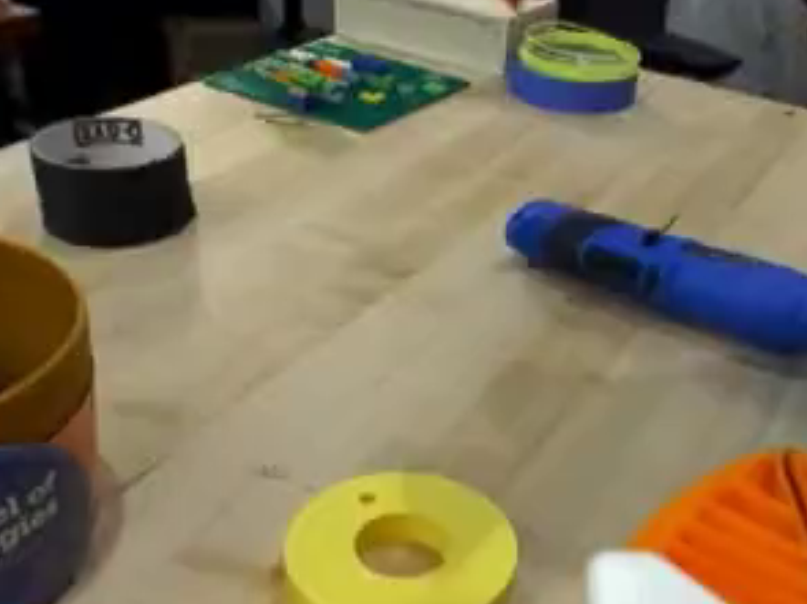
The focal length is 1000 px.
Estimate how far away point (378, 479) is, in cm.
41.5
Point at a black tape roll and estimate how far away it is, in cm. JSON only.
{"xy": [113, 176], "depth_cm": 56.9}
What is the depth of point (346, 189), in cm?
69.2
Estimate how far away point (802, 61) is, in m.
1.716
